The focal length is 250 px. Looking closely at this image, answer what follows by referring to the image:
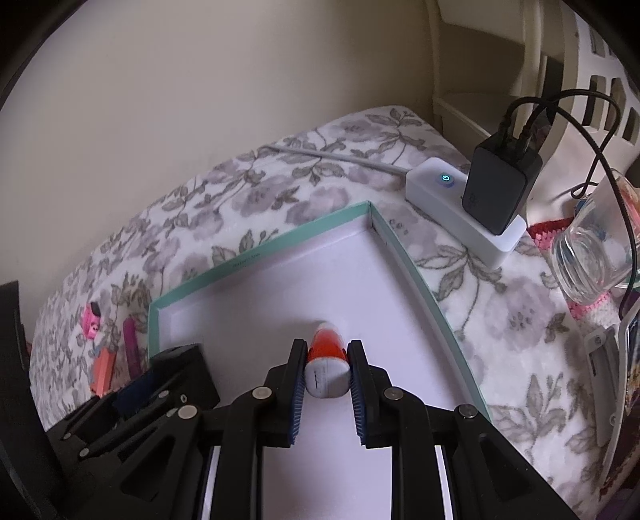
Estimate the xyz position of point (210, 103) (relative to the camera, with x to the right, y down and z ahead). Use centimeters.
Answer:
(-17.3, -27.0, 27.0)

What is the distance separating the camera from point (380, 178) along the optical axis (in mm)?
244

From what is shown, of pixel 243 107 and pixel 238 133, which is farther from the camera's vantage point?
pixel 238 133

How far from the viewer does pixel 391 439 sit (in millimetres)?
64

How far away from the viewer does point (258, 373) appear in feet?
0.58

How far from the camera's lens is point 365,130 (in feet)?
0.97

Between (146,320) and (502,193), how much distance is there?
0.36 m

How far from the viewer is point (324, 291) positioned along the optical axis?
19.6cm

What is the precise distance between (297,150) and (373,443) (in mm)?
331

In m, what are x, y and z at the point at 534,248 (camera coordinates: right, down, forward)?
(0.199, -0.032, 0.169)

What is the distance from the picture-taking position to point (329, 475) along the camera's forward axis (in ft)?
0.43

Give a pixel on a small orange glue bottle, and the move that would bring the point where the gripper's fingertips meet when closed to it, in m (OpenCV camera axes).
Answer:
(325,360), offset (-0.001, -0.004, -0.031)

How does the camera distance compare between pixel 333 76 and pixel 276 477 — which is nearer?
pixel 276 477

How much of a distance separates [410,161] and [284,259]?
0.607 feet

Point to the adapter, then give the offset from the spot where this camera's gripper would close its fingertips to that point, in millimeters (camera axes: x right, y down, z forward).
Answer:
[503, 183], offset (112, -99, -13)

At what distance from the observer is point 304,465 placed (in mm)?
138

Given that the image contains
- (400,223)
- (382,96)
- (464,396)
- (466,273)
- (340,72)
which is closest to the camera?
(464,396)

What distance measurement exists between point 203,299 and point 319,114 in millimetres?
329

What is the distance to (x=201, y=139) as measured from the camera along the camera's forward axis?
31.3 centimetres
